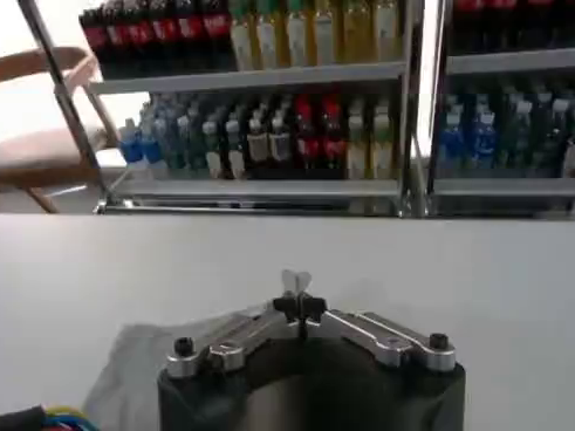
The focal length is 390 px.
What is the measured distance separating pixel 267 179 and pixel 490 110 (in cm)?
64.8

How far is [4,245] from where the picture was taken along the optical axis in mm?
382

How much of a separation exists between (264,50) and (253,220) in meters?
0.771

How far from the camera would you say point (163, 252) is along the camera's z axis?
1.122 feet

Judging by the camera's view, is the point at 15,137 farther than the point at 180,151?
Yes

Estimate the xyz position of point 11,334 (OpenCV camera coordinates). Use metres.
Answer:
(-0.205, 0.088, 0.284)

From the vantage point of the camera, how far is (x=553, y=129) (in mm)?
961

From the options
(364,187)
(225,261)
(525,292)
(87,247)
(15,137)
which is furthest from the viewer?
(15,137)

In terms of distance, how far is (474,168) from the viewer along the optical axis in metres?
1.046

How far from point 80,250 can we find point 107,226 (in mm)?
36

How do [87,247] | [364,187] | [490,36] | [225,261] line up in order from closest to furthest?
[225,261] < [87,247] < [490,36] < [364,187]

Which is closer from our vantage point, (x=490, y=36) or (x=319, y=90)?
(x=490, y=36)

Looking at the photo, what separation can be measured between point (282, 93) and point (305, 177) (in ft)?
0.973

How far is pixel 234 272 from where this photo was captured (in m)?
0.309

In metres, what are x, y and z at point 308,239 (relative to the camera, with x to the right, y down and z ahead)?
(0.018, 0.021, 0.331)

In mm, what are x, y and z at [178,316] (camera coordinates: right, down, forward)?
(-79, 73, 279)

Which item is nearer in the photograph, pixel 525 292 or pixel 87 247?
pixel 525 292

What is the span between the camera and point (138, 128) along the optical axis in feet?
4.136

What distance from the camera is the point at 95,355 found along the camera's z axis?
0.259 meters

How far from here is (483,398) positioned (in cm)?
20.5

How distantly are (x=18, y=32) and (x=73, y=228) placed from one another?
1.938 meters

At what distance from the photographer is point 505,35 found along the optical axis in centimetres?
89.3

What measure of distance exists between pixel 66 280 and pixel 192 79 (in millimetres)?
844
